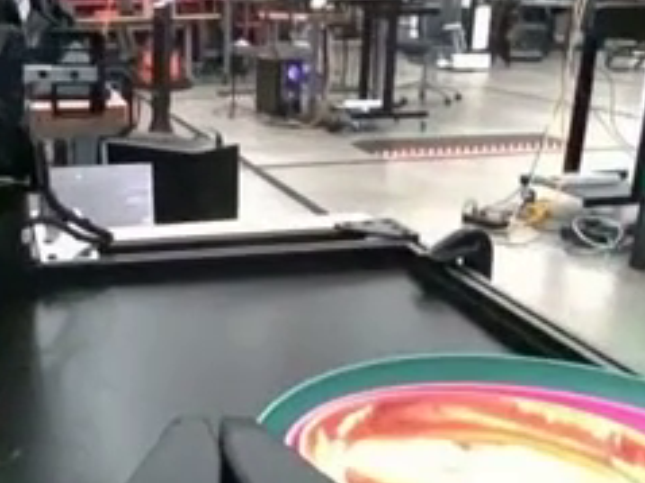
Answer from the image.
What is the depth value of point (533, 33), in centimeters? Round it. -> 548 cm
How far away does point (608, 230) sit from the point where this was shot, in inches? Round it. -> 155 in
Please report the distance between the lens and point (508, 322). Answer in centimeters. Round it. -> 67 cm
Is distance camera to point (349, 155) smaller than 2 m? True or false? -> false
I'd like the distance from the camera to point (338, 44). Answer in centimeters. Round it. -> 535 cm
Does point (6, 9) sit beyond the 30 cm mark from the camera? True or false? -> true
